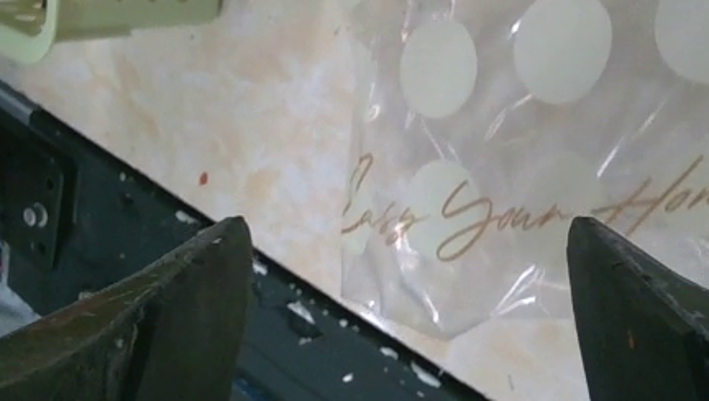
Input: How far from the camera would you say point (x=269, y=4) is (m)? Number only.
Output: 0.296
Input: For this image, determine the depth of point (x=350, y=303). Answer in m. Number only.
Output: 0.306
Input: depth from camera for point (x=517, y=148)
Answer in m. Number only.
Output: 0.193
